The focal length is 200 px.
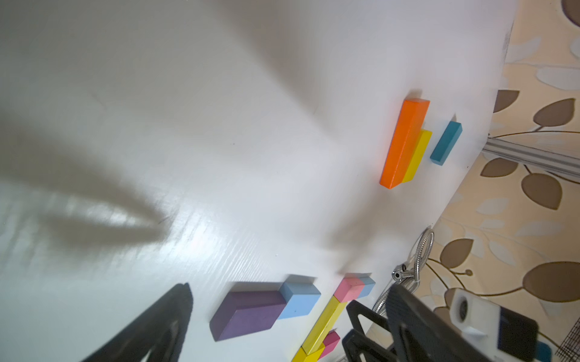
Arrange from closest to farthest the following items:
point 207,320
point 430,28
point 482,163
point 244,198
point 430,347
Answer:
point 430,347 → point 244,198 → point 207,320 → point 430,28 → point 482,163

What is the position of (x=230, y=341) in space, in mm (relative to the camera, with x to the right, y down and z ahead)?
(-52, 134, 179)

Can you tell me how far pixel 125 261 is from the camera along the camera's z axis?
9.6 cm

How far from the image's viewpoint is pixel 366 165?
0.672 feet

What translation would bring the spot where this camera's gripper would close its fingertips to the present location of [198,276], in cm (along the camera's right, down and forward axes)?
(-5.8, 0.6, 3.2)

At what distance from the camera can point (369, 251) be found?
32.1 cm

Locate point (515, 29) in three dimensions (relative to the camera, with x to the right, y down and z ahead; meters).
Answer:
(0.374, -0.235, 0.334)

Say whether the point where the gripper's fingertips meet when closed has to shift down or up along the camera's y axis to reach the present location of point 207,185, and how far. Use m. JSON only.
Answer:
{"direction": "up", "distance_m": 0.048}

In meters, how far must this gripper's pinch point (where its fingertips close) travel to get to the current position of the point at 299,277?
0.12

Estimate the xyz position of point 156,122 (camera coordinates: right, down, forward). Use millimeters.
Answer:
(-54, -22, 82)

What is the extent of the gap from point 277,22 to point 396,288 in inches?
4.93

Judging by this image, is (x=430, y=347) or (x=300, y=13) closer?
(x=430, y=347)

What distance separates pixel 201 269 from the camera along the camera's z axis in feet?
0.41

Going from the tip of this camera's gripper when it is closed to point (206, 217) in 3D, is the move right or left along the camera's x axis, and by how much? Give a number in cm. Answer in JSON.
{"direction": "left", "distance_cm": 4.7}

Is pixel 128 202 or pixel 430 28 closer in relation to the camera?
pixel 128 202

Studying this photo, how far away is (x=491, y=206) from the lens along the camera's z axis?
23.68 inches

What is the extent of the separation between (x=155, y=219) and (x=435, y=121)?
1.077 feet

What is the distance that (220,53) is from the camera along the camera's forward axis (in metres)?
0.09

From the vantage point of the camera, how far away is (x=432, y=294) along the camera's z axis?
24.70 inches

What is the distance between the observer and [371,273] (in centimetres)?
38.2

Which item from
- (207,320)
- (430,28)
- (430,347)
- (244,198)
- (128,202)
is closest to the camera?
(430,347)

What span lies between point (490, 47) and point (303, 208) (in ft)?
1.18

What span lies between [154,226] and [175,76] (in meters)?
0.07

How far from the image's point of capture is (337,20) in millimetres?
114

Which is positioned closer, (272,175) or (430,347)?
(430,347)

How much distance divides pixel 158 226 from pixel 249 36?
9.4 cm
